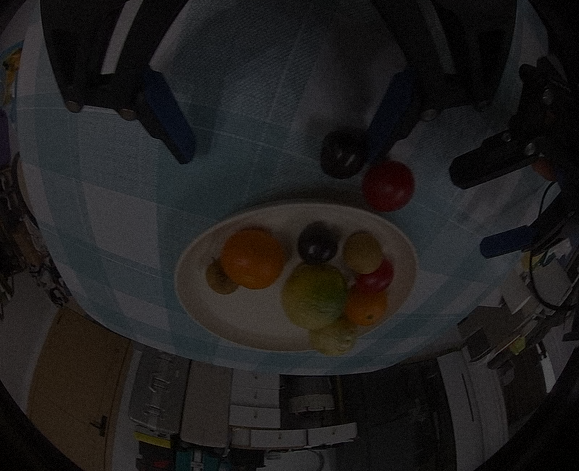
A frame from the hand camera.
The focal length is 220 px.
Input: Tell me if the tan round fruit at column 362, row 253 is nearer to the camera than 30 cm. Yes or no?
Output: yes
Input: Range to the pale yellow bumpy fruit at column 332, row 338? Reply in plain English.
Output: The camera sees the pale yellow bumpy fruit at column 332, row 338 at a depth of 18.0 cm.
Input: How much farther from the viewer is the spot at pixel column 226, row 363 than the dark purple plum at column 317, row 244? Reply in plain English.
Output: The distance from the camera to the spot at pixel column 226, row 363 minus the distance to the dark purple plum at column 317, row 244 comes out to 21.6 cm.
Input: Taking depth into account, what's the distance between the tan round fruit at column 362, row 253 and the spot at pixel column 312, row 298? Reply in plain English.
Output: The 3D distance between the tan round fruit at column 362, row 253 and the spot at pixel column 312, row 298 comes to 4.6 cm.
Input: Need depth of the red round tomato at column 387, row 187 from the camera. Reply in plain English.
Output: From the look of it, the red round tomato at column 387, row 187 is 10.9 cm from the camera.
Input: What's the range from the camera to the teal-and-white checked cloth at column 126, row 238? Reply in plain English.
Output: The depth at the teal-and-white checked cloth at column 126, row 238 is 16.7 cm.
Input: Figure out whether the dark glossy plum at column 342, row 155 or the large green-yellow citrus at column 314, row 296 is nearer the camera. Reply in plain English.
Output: The large green-yellow citrus at column 314, row 296 and the dark glossy plum at column 342, row 155 differ in depth, and the closer of them is the dark glossy plum.
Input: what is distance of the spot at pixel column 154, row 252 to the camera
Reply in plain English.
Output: The estimated depth of the spot at pixel column 154, row 252 from the camera is 17.6 cm.
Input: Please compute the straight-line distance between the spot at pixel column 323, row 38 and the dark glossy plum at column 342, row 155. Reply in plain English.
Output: A string stretched from the spot at pixel column 323, row 38 to the dark glossy plum at column 342, row 155 would measure 6.6 cm.
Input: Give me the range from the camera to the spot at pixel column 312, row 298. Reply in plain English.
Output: The picture puts the spot at pixel column 312, row 298 at a depth of 14.2 cm.
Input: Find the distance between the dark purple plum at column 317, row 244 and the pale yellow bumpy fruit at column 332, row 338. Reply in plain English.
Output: Taking depth into account, the dark purple plum at column 317, row 244 and the pale yellow bumpy fruit at column 332, row 338 are 10.6 cm apart.
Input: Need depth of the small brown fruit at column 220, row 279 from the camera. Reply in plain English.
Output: The estimated depth of the small brown fruit at column 220, row 279 from the camera is 15.5 cm.
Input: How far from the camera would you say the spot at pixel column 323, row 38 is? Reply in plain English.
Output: The distance between the lens and the spot at pixel column 323, row 38 is 8.5 cm.
